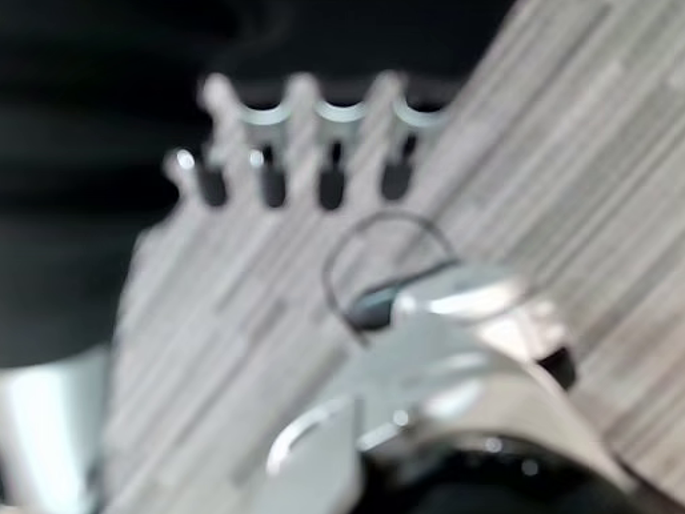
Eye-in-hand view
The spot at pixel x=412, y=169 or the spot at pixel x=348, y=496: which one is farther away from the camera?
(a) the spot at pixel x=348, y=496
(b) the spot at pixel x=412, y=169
b
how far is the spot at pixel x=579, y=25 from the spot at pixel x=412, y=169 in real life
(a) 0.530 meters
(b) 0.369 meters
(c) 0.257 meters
a
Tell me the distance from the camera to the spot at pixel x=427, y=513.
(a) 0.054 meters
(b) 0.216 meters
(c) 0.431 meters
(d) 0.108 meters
d
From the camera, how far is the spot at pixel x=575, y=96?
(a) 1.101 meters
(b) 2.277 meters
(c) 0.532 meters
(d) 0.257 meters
c
